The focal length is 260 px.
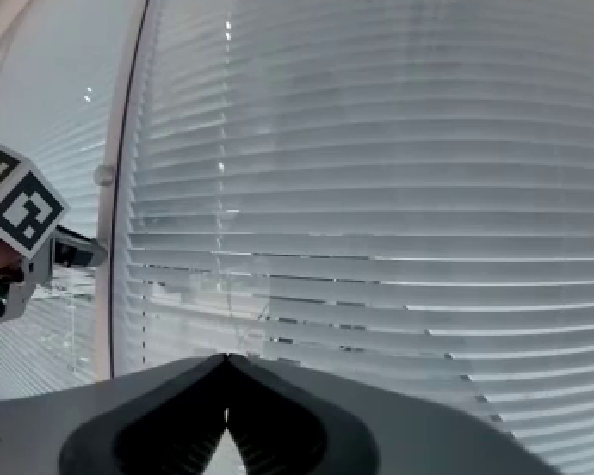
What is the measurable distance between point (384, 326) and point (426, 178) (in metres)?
0.143

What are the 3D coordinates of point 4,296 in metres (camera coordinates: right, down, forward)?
(-0.272, 0.065, 0.148)

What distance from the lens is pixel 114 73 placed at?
1.130ft

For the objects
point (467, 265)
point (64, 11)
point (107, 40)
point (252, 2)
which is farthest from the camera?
point (64, 11)

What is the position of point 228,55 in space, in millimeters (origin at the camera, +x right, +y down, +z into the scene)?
(-81, -243, 293)

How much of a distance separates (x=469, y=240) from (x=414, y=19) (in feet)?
0.808

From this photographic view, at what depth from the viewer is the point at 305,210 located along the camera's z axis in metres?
0.267

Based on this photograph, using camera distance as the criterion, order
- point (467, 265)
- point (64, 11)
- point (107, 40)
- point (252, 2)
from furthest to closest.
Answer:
point (64, 11) > point (107, 40) > point (252, 2) > point (467, 265)

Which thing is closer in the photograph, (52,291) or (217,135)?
(217,135)

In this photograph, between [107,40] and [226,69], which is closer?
[226,69]

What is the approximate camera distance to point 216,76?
0.296 metres

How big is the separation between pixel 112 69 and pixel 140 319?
45.1cm

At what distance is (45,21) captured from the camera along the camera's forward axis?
18.35 inches

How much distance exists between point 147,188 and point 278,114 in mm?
204

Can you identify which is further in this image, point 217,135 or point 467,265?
point 217,135

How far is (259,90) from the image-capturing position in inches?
11.11

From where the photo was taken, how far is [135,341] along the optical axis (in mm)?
307

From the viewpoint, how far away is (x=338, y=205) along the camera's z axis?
261 millimetres

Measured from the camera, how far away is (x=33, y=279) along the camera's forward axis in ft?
0.519

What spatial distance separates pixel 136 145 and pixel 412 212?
0.370 m

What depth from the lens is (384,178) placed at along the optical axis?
25.2 cm

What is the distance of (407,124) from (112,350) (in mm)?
465

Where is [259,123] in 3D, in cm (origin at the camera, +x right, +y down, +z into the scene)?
(-4.0, -13.2, 28.1)
